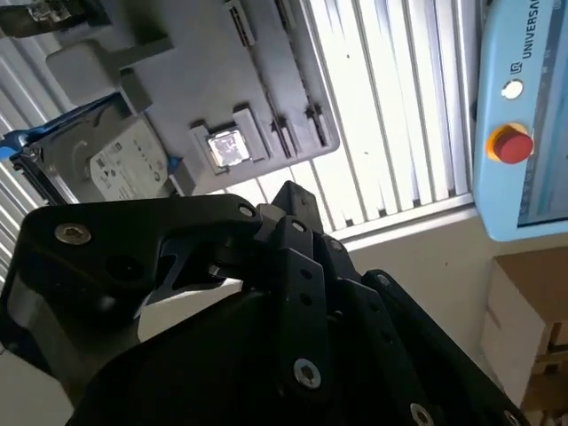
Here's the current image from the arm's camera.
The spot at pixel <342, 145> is 0.000 m above the table.
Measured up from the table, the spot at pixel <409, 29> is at 0.000 m.
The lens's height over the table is 0.348 m.
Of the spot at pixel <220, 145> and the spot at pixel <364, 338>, the spot at pixel <364, 338> is higher.
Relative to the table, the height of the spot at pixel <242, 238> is 0.260 m.
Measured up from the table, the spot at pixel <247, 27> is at 0.020 m.
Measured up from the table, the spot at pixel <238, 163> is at 0.017 m.
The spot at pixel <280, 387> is 0.314 m above the table.
